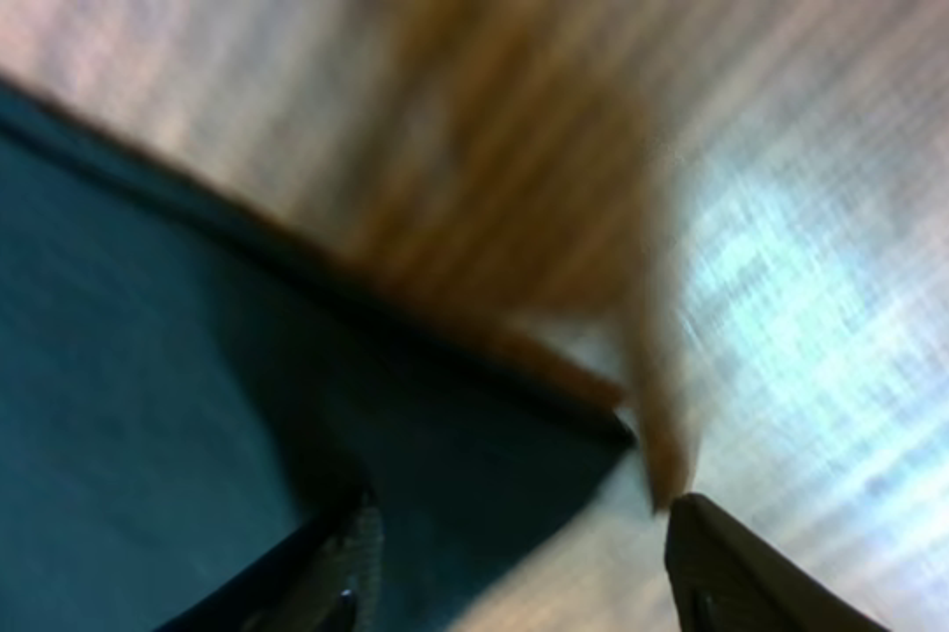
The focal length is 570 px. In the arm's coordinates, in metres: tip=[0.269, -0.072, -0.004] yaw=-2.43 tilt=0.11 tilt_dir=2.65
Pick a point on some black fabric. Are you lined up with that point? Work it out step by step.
Black fabric: pixel (201, 388)
Spot straight below the gripper: (520, 508)
Offset right in the picture ~ -0.048 m
Offset up in the picture ~ 0.026 m
Picture right, in the arm's axes = (cos(yaw), sin(yaw)) = (cos(-2.43), sin(-2.43)) = (-0.757, -0.653)
Picture up, in the arm's axes = (-sin(yaw), cos(yaw)) = (0.653, -0.757)
Move = offset right * picture right + offset up * picture up = -0.048 * (-0.757, -0.653) + 0.026 * (0.653, -0.757) = (0.053, 0.012) m
Target = tip + move = (0.269, -0.072) + (0.053, 0.012) = (0.322, -0.060) m
Distance to move = sqrt(0.053**2 + 0.012**2) = 0.054 m
Lined up (within 0.02 m)? 0.054 >= 0.02, so no
